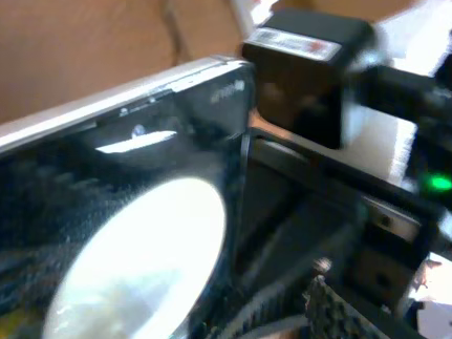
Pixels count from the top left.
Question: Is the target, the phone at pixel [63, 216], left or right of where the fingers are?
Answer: left

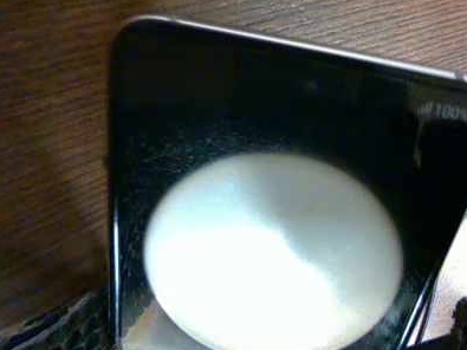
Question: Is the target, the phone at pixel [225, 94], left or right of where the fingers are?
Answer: left

